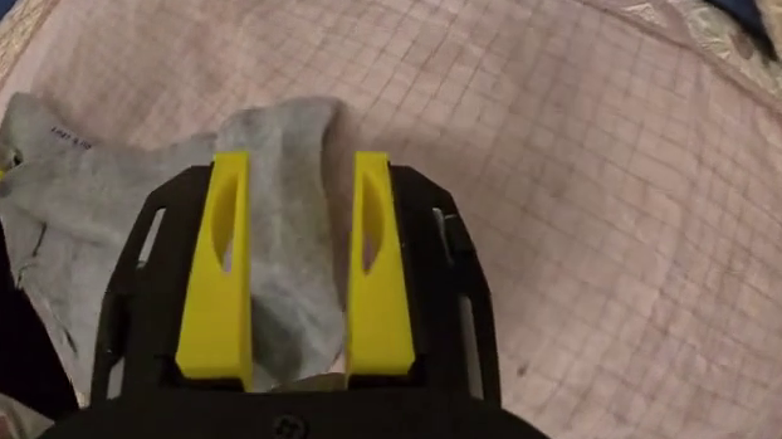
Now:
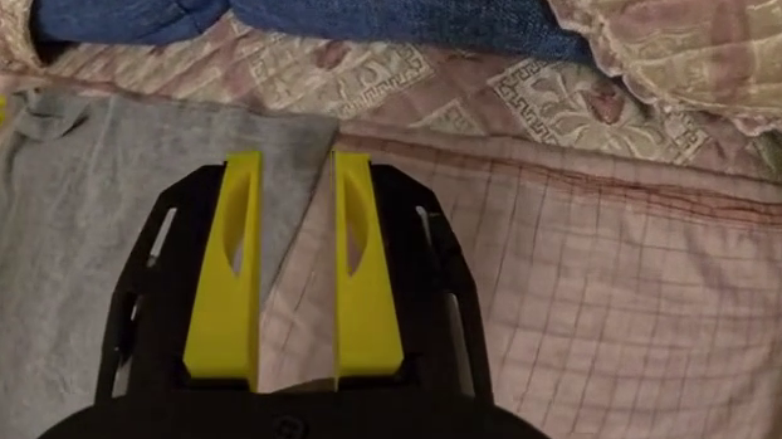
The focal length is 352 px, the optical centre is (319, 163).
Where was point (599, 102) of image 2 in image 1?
[739, 42]
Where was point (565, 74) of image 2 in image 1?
[718, 16]
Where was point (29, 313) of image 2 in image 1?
[181, 101]
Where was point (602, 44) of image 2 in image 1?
out of view
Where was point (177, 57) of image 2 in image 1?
out of view
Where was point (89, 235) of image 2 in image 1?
[293, 28]
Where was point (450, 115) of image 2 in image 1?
[646, 11]
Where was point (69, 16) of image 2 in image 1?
out of view
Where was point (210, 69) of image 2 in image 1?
out of view
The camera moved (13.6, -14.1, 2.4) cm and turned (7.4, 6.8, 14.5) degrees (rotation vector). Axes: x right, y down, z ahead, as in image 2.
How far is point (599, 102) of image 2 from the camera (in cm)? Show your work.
Match in image 1: (739, 42)
Lens distortion: too large to triangulate
Estimated depth: about 21.2 cm
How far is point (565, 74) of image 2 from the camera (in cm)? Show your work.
Match in image 1: (718, 16)
Lens distortion: too large to triangulate
Estimated depth: about 23.1 cm
